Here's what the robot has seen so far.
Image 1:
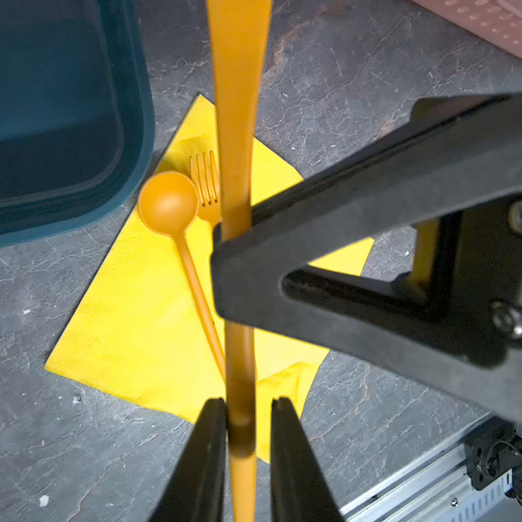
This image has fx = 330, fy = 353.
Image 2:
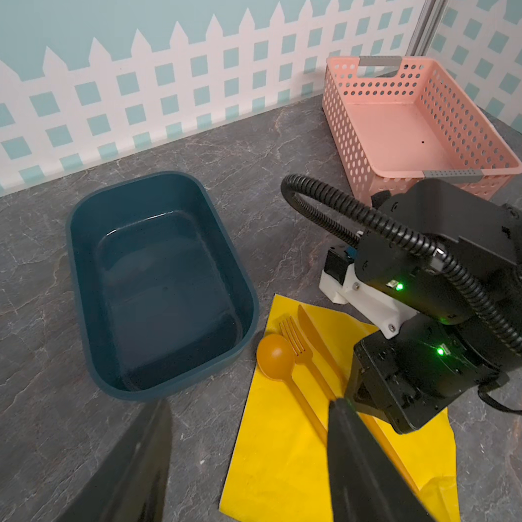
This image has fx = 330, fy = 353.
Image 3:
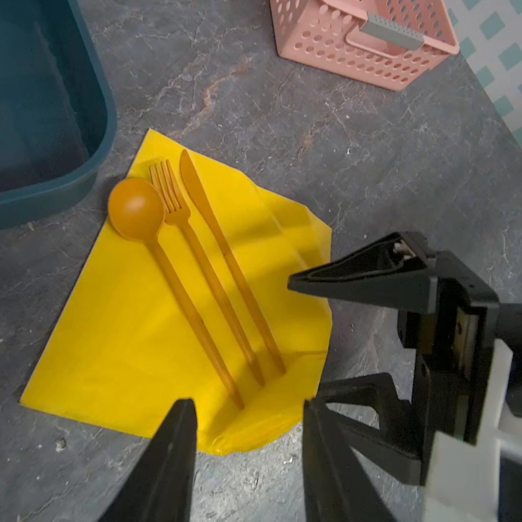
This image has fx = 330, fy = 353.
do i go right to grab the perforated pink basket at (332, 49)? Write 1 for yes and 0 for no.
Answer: 1
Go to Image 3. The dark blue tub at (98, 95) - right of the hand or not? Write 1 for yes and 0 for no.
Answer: 0
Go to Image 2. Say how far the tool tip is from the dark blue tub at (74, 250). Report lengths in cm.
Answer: 32.8 centimeters
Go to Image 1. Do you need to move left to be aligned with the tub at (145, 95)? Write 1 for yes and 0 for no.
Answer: 1
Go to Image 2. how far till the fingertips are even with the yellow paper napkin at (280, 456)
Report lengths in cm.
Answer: 12.5 centimeters
